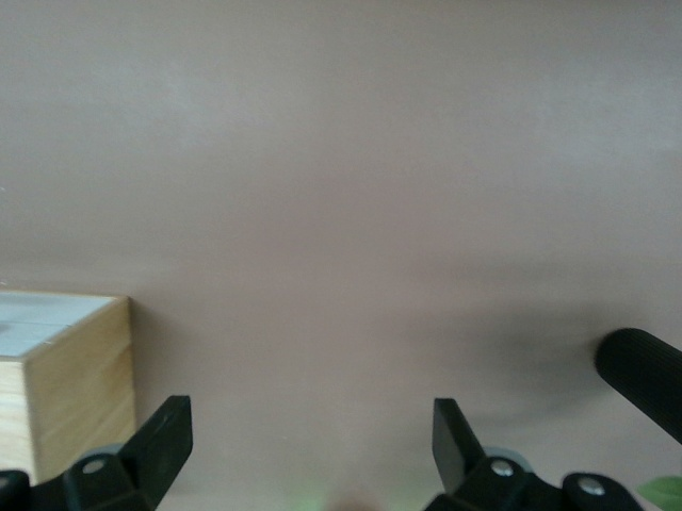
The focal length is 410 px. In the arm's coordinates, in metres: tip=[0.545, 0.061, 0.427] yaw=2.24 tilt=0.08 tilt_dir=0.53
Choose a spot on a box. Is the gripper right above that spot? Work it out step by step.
Box: pixel (67, 396)
Where the gripper would land: (336, 240)
Offset right in the image ≈ -0.310 m
Offset up in the image ≈ -0.155 m
Image right, in the arm's axes = (cos(yaw), sin(yaw)) = (cos(2.24), sin(2.24)) = (-0.620, 0.784)
Image up, in the arm's axes = (-sin(yaw), cos(yaw)) = (-0.784, -0.620)
Move = offset right × image right + offset up × image up = -0.310 × (-0.620, 0.784) + (-0.155) × (-0.784, -0.620) = (0.314, -0.147) m
Target = tip + move = (0.545, 0.061) + (0.314, -0.147) = (0.859, -0.086) m
Distance to move = √(0.314² + (-0.147)²) = 0.347 m
Lined up (within 0.02 m)? 0.347 ≥ 0.02, so no
